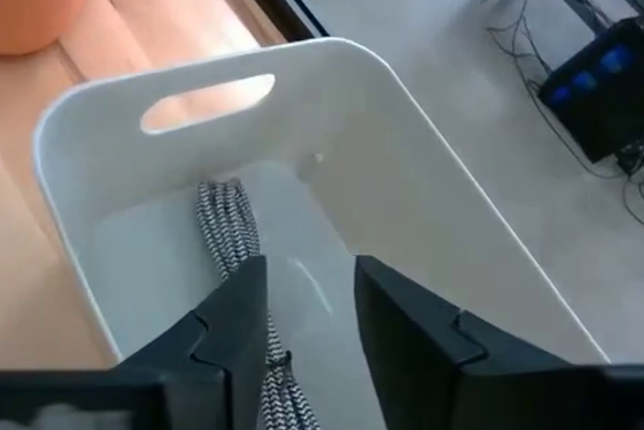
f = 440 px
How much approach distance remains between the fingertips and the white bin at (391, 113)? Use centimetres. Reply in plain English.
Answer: The forward offset of the white bin at (391, 113) from the gripper's fingertips along the approach axis is 9.2 cm.
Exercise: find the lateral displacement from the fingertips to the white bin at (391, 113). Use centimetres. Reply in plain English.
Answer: The left-right offset of the white bin at (391, 113) with respect to the end effector is 3.7 cm right.
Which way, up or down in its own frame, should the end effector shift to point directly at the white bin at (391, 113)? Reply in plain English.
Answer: In gripper coordinates, pointing straight at the white bin at (391, 113) requires the gripper to move up.
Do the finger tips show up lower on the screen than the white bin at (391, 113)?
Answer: Yes.
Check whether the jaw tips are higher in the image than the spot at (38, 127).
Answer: No.
